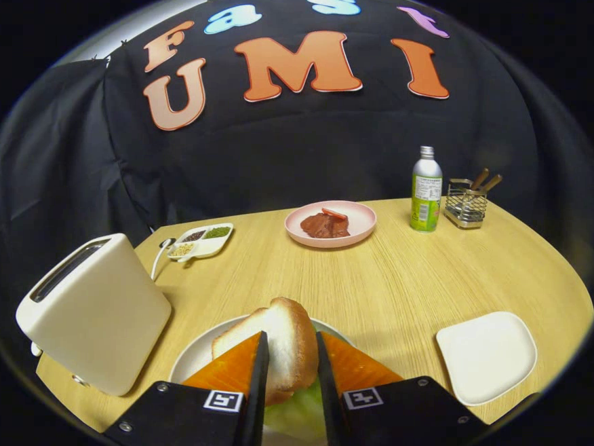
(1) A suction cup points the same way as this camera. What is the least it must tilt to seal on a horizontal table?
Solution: 66 degrees
